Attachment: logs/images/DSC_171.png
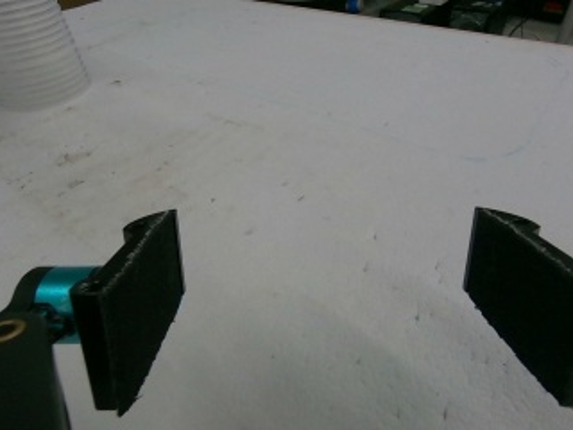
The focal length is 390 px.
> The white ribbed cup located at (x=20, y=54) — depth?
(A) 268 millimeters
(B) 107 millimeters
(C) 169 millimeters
A
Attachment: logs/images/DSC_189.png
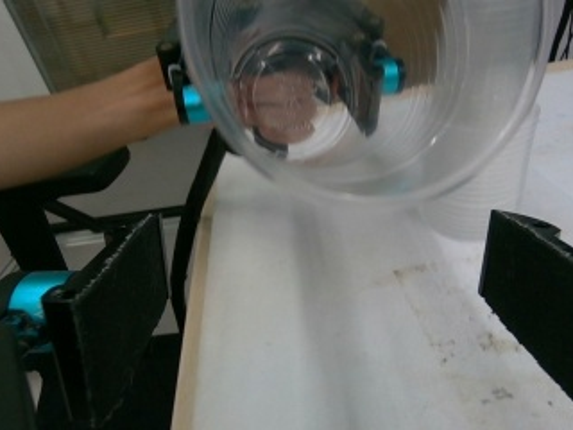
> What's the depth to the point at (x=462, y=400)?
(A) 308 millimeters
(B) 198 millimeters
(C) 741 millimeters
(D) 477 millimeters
B
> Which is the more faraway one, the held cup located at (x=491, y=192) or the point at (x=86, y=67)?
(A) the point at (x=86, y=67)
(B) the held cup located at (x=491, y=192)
A
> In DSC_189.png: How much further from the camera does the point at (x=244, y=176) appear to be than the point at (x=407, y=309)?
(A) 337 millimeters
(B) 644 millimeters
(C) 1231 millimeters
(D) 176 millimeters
D
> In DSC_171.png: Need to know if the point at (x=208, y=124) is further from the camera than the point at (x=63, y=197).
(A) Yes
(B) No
A
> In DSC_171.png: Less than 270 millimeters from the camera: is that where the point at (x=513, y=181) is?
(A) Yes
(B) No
A
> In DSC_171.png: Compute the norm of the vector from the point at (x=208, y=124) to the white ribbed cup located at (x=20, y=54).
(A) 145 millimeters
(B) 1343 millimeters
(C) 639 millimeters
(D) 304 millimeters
A
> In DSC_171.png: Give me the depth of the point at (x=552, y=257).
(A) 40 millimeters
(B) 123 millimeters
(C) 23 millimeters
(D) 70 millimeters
D
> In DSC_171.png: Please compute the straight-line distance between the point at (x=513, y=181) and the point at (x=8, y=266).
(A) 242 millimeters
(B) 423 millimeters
A
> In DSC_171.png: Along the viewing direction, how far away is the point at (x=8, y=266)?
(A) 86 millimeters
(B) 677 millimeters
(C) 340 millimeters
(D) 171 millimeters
D
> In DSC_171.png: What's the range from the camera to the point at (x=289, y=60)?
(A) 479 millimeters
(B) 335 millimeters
B
